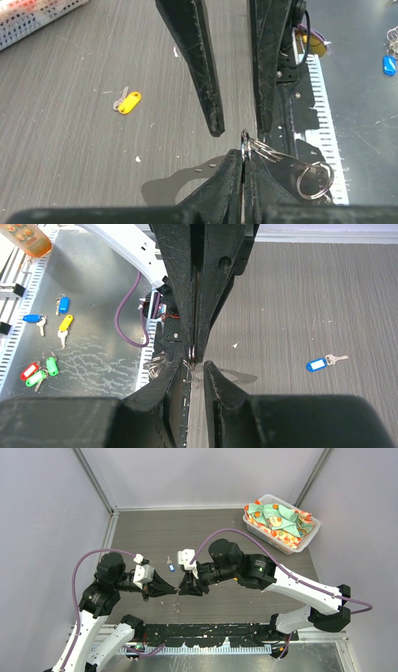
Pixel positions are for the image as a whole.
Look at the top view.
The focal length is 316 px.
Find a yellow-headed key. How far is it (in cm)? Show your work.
Pixel: (129, 103)
Endpoints: (121, 113), (138, 92)
Apparent size = sqrt((138 - 121)^2 + (113 - 92)^2) = 27 px
Physical size ≈ 4.8 cm
Distance from the camera = focal length * physical size / apparent size = 316 * 4.8 / 27 = 56.2 cm
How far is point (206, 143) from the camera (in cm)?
51.3
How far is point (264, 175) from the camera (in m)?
0.108
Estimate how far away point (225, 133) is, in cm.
52.3
